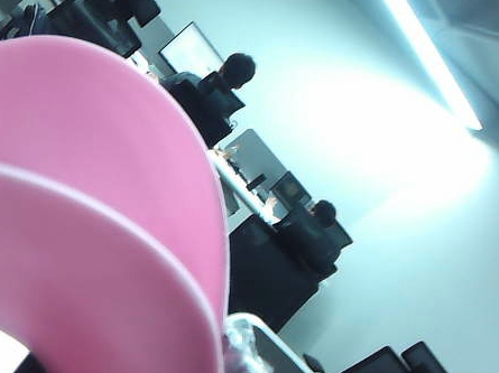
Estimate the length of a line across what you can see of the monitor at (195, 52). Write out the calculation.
Actual span ~ 32.0 cm
Edge pixels: (174, 70), (209, 41)
Apparent span = sqrt((209 - 174)**2 + (70 - 41)**2) = 45 px
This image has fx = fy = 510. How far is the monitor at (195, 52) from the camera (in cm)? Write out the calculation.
Depth = focal length * actual span / apparent span = 510 * 32.0 / 45 = 362.7 cm
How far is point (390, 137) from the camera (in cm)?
395.6
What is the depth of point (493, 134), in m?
3.884
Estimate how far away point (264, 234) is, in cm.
207.4
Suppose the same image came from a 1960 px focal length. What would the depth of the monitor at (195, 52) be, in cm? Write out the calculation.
Depth = focal length * actual span / apparent span = 1960 * 32.0 / 45 = 1393.8 cm
